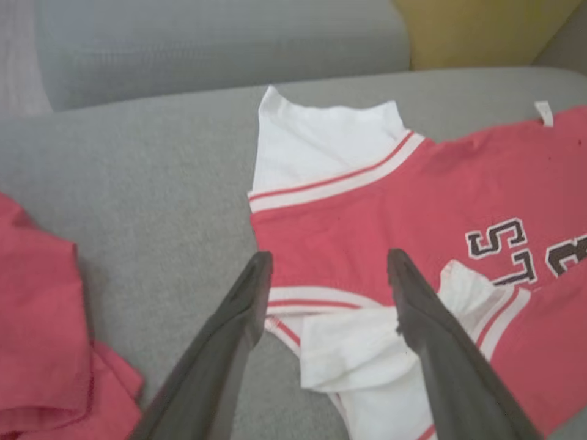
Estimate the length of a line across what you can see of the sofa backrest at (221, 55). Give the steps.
Real size ≈ 55.8 cm
Opposite edges: (37, 55), (409, 55)
Size in the image = 409 - 37 = 372 px
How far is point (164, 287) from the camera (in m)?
0.173
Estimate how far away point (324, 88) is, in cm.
32.1
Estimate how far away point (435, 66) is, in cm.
56.9
